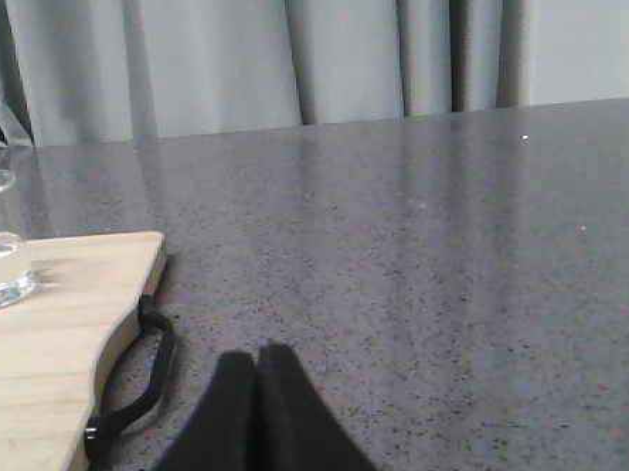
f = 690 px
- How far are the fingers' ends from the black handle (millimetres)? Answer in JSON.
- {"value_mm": 163}
